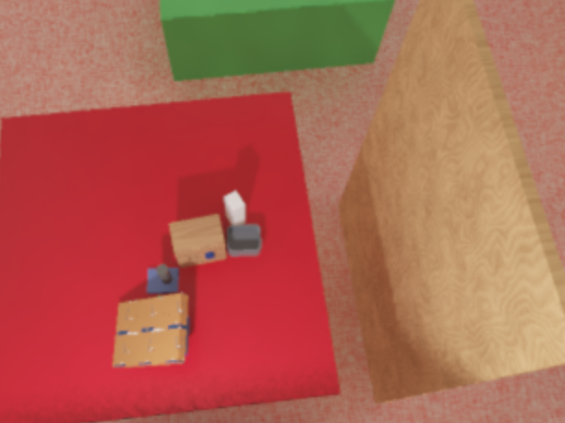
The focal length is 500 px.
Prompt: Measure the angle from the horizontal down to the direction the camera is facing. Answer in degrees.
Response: 65 degrees

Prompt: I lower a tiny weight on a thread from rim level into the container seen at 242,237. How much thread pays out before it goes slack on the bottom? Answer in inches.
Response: 1.1 inches

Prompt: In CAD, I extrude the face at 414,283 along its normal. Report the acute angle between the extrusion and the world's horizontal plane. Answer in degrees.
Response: 0 degrees

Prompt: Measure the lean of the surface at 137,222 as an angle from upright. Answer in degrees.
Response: 90 degrees

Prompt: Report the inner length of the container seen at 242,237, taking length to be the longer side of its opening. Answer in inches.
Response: 2.6 inches

